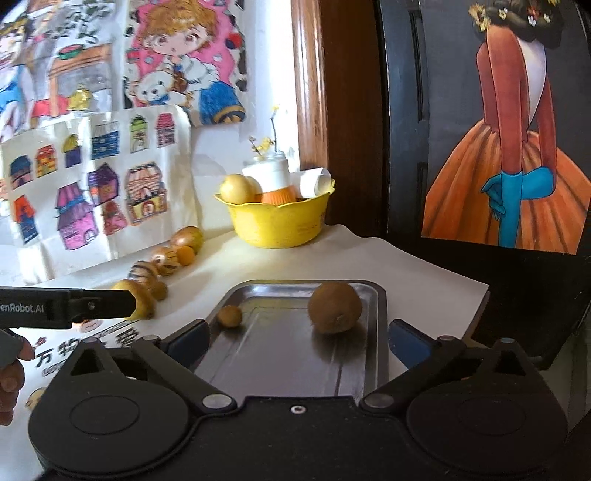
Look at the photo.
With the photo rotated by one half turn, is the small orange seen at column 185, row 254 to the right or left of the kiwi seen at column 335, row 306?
right
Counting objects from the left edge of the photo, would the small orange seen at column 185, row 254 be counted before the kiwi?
yes
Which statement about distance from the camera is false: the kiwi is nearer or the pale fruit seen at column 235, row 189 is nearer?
the pale fruit is nearer
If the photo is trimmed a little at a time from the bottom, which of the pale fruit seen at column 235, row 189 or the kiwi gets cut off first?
the kiwi
